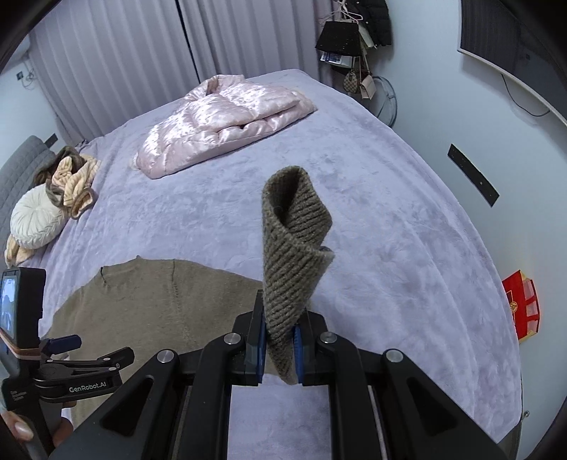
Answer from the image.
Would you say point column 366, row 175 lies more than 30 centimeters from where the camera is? yes
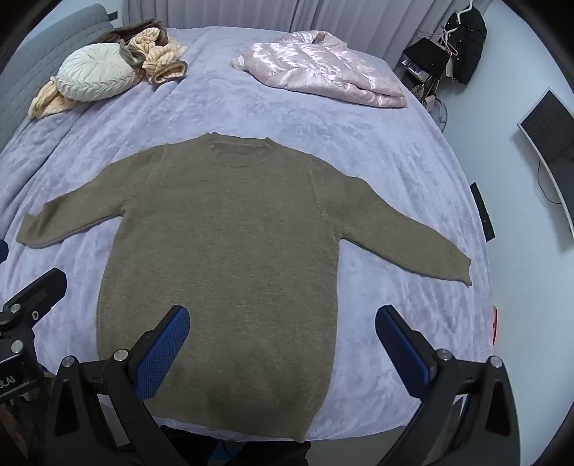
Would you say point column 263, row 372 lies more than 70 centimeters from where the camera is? no
